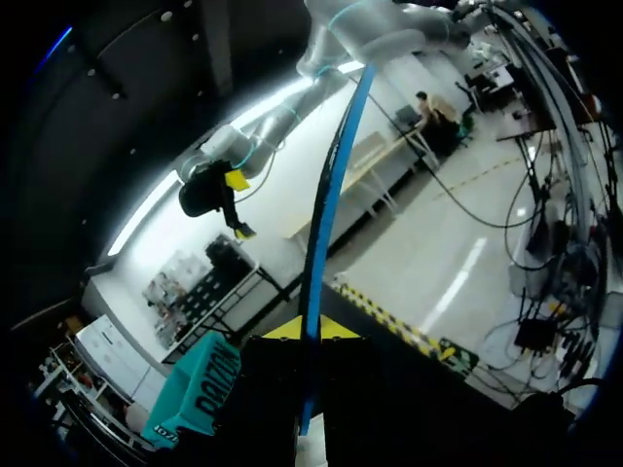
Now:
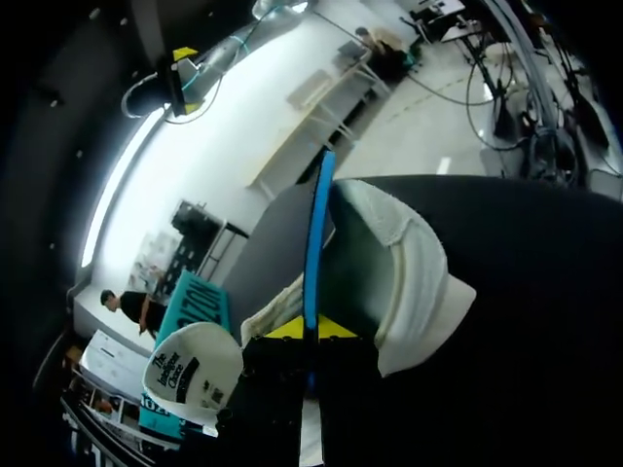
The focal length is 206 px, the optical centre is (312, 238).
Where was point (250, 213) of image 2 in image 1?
[283, 262]
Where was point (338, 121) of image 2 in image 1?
[383, 189]
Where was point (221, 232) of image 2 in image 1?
[251, 274]
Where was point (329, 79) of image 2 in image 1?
[383, 143]
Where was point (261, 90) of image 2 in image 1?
[317, 144]
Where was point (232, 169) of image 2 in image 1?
[274, 217]
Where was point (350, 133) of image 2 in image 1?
[394, 205]
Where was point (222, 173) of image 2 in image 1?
[264, 218]
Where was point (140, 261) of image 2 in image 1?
[165, 272]
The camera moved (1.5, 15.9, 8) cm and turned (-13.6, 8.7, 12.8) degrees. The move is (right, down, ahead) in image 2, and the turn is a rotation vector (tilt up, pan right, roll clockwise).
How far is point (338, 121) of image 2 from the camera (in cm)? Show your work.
Same point in image 1: (383, 189)
Lens distortion: too large to triangulate
Depth ≈ 259.8 cm
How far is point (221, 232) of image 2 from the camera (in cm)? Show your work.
Same point in image 1: (251, 274)
Lens distortion: too large to triangulate
Depth ≈ 229.2 cm
